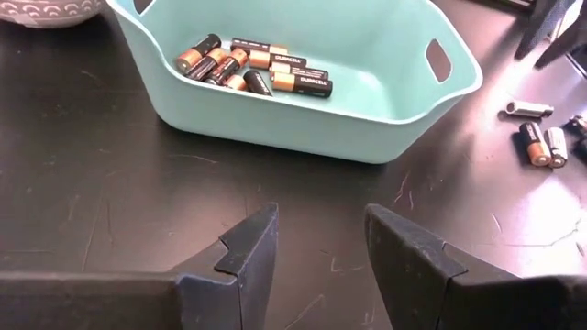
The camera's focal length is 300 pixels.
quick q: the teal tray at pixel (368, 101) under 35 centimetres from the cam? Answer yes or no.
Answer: yes
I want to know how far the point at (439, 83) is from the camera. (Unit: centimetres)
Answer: about 21.8 centimetres
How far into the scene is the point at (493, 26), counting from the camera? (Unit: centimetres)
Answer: about 49.2 centimetres
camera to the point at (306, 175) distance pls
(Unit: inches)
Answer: about 8.7 inches
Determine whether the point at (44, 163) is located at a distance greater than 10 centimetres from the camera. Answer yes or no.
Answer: yes
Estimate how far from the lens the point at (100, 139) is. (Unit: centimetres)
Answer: about 21.1 centimetres
